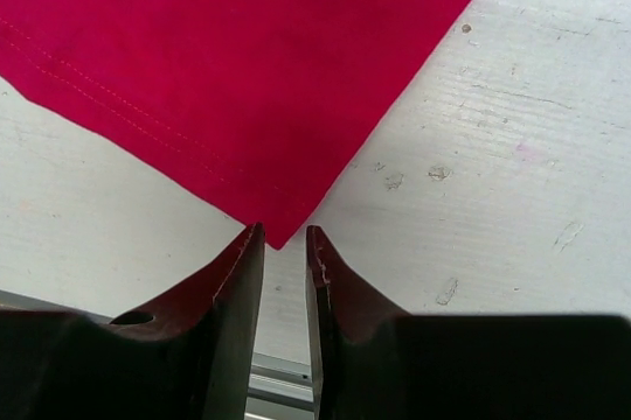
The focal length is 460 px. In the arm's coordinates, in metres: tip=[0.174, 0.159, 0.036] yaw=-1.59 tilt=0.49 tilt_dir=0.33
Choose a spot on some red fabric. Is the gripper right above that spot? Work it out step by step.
Red fabric: pixel (236, 39)
Where the gripper would land: (298, 203)
Offset right in the picture ~ -0.021 m
Offset up in the picture ~ 0.060 m
Picture right, in the arm's axes = (cos(yaw), sin(yaw)) = (cos(-1.59), sin(-1.59)) = (-0.019, -1.000)
Picture up, in the arm's axes = (-sin(yaw), cos(yaw)) = (1.000, -0.019)
Move = offset right * picture right + offset up * picture up = -0.021 * (-0.019, -1.000) + 0.060 * (1.000, -0.019) = (0.060, 0.020) m
Goal = tip + move = (0.174, 0.159) + (0.060, 0.020) = (0.234, 0.179) m
Distance to move = sqrt(0.060**2 + 0.020**2) = 0.063 m
Lined up (within 0.02 m)? 0.063 >= 0.02, so no
